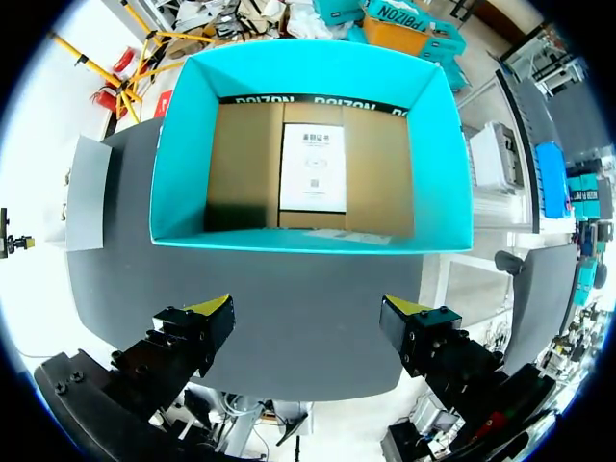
Of the surface at [274, 77] and the surface at [345, 151], the one nearer the lens is the surface at [274, 77].
From where the picture was taken, the white sheet at [312, 169] is about 34.6cm away.
The surface at [174, 295] lies at roughly 35.0cm from the camera.
